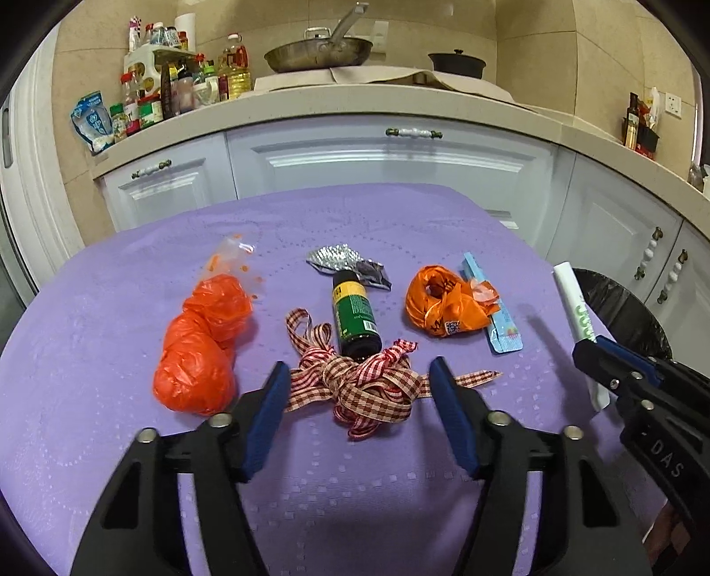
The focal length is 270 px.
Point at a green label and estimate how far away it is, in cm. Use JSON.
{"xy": [355, 315], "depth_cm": 15.7}
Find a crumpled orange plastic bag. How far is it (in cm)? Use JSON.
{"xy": [444, 306], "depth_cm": 15.6}
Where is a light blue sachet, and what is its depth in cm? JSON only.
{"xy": [506, 334], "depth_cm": 15.7}
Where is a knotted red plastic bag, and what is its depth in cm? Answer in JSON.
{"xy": [200, 346], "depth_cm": 11.8}
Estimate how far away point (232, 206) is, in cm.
35.7
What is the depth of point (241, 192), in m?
0.538
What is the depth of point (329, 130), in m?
0.467
